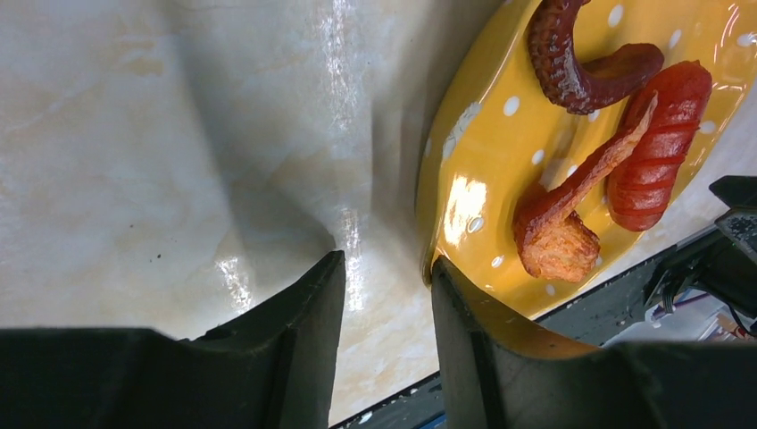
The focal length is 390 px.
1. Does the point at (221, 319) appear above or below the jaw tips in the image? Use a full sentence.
In the image, the point at (221, 319) is below the jaw tips.
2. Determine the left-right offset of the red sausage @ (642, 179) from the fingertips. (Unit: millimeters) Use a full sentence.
To be in line with the red sausage @ (642, 179), the fingertips should slide 123 mm to the right.
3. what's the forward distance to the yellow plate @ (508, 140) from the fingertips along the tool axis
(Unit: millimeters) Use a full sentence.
Along where the gripper points, the separation between its tips and the yellow plate is 37 mm.
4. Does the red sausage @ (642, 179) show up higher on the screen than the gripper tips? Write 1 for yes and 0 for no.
1.
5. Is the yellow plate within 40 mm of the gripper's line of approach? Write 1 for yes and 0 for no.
0
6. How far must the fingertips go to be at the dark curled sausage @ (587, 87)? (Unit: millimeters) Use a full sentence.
Distance from the claw tips to the dark curled sausage @ (587, 87) is estimated at 95 mm.
